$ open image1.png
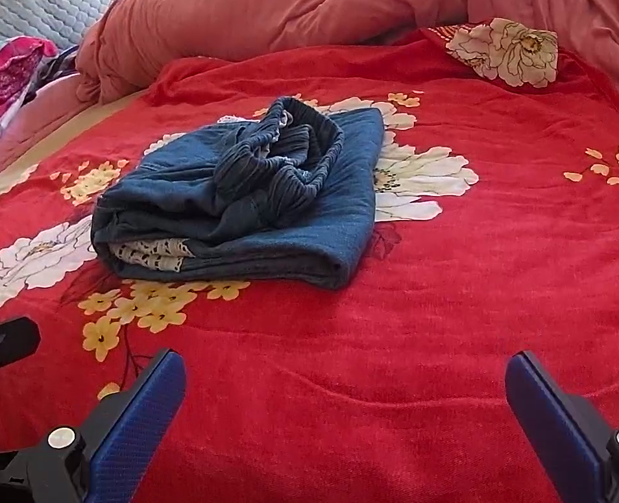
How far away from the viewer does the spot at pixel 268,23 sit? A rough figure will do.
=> 61 cm
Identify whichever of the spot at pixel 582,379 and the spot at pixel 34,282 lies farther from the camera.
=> the spot at pixel 34,282
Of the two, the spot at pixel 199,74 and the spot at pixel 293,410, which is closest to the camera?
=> the spot at pixel 293,410
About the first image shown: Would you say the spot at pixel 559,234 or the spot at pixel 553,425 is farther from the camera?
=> the spot at pixel 559,234
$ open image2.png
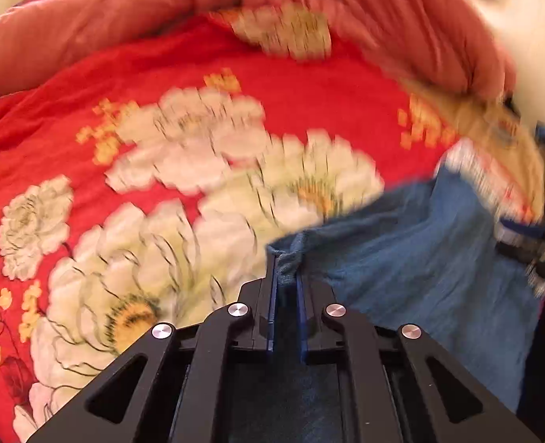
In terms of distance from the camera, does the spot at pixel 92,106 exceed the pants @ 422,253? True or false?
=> true
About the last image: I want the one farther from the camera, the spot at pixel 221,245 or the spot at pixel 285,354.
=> the spot at pixel 221,245
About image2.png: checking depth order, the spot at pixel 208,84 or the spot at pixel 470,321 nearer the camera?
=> the spot at pixel 470,321
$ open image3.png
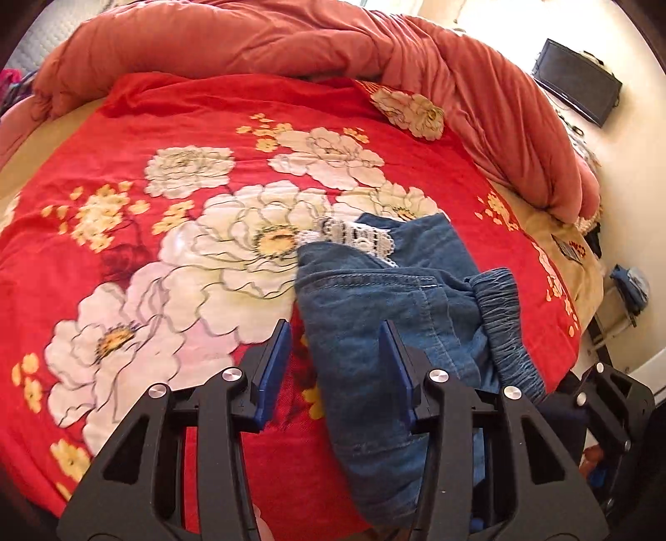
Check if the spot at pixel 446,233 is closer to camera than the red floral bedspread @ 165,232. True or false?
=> false
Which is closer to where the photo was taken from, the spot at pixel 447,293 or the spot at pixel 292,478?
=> the spot at pixel 292,478
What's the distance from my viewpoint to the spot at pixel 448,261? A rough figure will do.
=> 22 cm
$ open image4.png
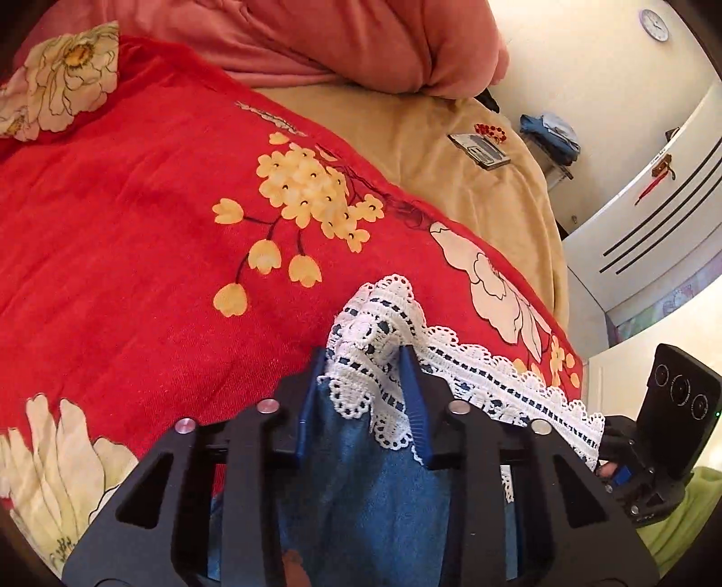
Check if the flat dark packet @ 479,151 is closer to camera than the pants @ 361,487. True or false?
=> false
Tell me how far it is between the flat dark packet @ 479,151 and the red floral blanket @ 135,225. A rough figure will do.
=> 42 cm
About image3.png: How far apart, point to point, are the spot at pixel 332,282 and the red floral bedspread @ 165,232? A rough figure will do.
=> 15 cm
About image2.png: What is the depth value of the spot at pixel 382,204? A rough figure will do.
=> 17 cm
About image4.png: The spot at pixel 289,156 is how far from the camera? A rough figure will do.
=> 16 cm
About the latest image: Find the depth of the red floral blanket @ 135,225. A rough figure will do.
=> 10 cm
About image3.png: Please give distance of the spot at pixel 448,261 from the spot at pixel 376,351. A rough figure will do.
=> 14 cm
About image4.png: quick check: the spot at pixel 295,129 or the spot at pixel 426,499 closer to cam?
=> the spot at pixel 426,499
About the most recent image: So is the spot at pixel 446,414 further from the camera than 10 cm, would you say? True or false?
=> false
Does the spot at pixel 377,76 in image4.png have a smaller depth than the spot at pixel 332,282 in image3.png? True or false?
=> false
